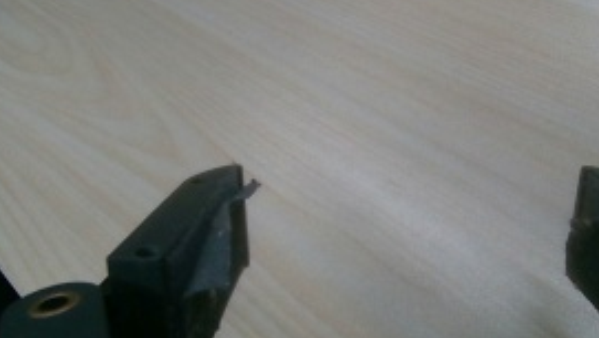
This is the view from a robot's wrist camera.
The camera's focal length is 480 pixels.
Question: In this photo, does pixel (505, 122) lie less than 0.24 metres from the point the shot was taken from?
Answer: yes

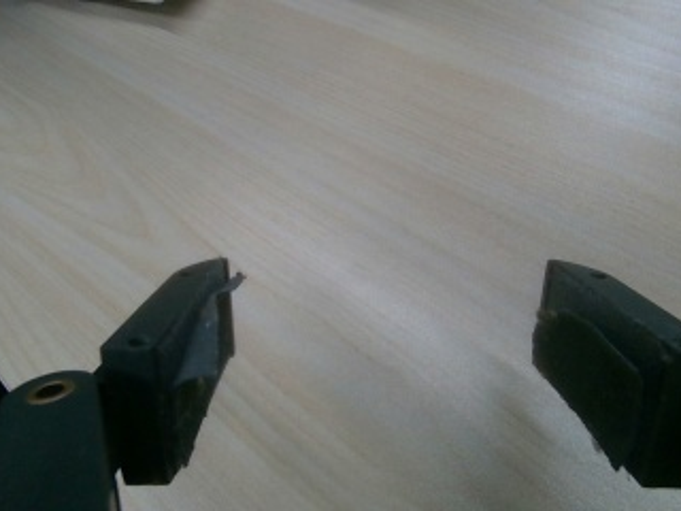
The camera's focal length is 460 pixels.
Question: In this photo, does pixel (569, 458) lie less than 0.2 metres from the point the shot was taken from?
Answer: yes

